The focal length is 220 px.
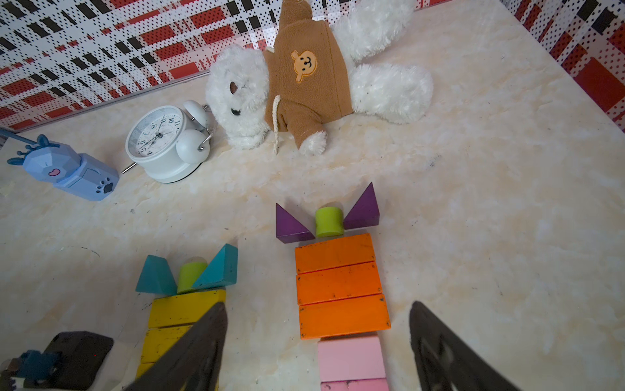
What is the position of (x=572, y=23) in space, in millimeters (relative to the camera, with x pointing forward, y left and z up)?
(323, -383, 233)

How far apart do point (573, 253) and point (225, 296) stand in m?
0.37

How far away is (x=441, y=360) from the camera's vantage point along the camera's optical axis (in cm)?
7.6

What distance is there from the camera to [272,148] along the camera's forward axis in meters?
0.35

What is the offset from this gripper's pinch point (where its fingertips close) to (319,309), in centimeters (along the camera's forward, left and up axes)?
(13.2, -0.6, -6.2)

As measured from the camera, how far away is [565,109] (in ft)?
0.92

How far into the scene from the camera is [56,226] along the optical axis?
377mm

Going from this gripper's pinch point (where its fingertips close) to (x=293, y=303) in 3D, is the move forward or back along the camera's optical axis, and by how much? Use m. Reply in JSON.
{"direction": "forward", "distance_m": 0.153}

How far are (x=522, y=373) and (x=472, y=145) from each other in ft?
0.74

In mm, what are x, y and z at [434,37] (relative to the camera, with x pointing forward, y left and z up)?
(381, -210, 251)

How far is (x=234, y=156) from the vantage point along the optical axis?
36.0cm

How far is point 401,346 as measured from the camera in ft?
0.69

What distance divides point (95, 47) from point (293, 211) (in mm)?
552

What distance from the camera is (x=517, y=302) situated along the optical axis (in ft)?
0.68

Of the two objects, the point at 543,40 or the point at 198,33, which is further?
the point at 198,33

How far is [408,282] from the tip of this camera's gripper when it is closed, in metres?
0.17

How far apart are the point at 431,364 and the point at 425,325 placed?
1.3 centimetres

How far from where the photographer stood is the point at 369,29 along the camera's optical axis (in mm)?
283

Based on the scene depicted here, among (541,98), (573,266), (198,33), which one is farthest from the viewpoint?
(198,33)

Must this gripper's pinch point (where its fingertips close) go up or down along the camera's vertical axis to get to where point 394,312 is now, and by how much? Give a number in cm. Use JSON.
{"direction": "down", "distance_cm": 6.3}

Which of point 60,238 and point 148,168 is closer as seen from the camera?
point 148,168

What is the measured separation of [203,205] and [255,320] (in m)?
0.17

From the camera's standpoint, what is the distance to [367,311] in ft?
0.71

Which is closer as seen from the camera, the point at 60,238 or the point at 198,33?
the point at 60,238

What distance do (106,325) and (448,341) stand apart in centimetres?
39.4

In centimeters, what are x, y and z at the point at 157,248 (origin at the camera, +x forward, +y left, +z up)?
(31.7, 22.7, -7.5)

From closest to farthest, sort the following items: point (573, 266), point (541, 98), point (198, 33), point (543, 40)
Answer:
point (573, 266) < point (541, 98) < point (543, 40) < point (198, 33)
